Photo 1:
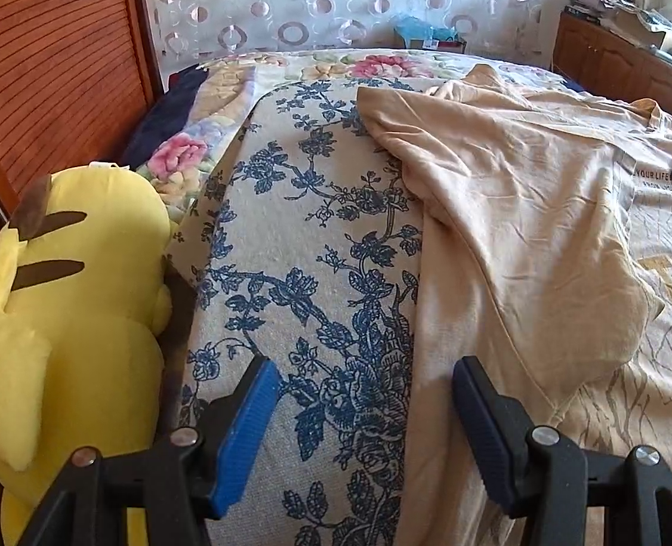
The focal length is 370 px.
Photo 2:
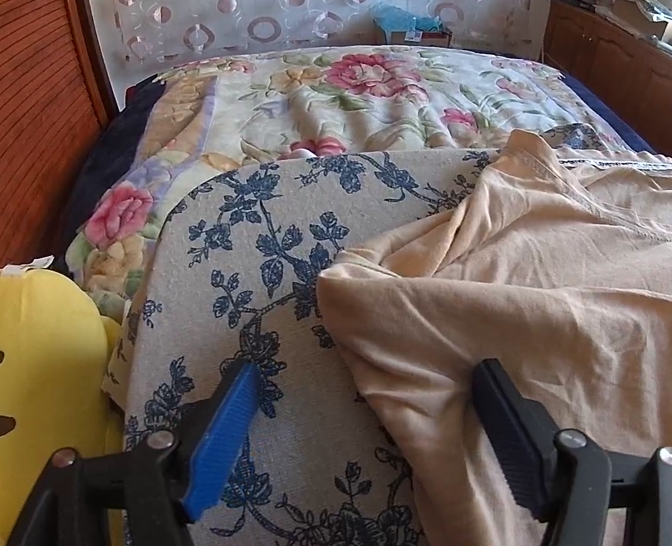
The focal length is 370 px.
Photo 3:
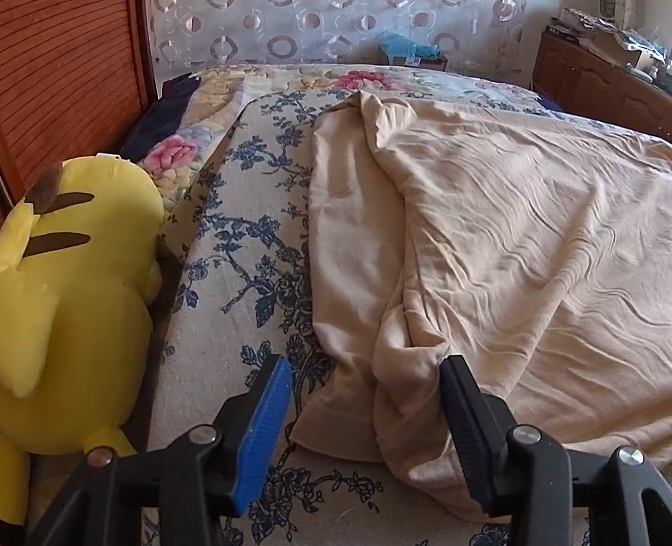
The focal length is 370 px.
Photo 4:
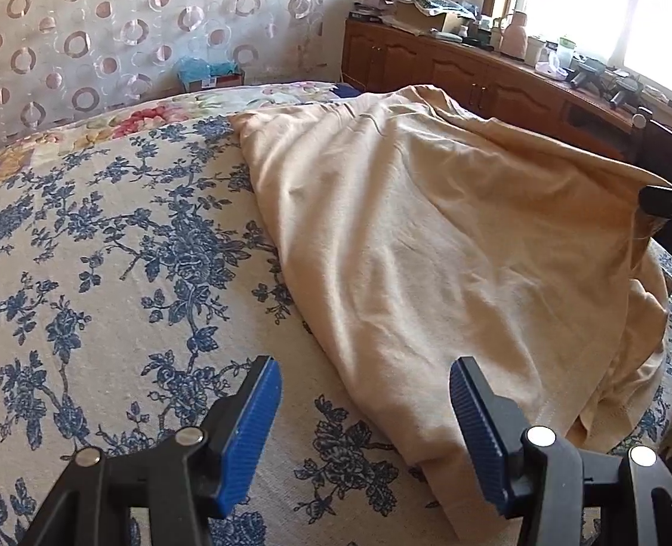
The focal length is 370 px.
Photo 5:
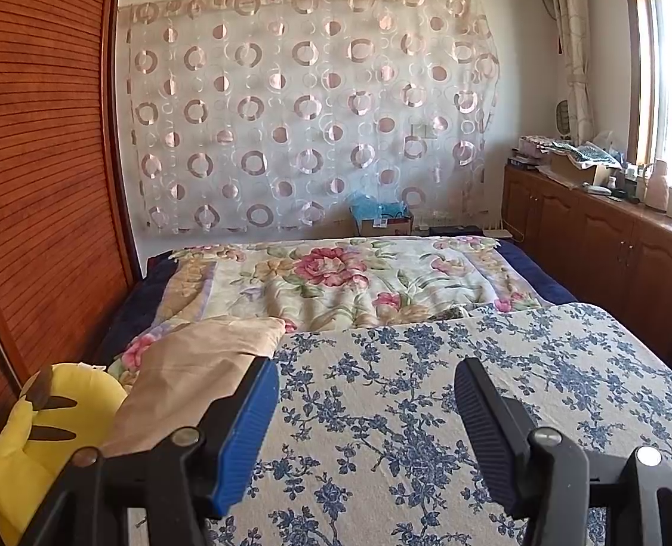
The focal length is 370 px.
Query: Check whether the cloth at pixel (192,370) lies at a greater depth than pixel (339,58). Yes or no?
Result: no
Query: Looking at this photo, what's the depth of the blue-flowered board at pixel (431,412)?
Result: about 0.363 metres
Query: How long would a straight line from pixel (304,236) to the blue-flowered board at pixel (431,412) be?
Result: about 1.912 metres
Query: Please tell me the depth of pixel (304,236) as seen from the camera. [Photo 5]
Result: about 2.216 metres
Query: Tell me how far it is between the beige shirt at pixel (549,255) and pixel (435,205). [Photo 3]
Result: about 0.073 metres
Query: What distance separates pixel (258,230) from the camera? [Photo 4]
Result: about 0.231 metres
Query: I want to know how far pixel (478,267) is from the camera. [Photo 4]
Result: about 0.193 metres
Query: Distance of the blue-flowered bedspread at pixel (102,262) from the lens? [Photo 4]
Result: about 0.201 metres
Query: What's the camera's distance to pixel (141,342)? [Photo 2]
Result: about 0.134 metres
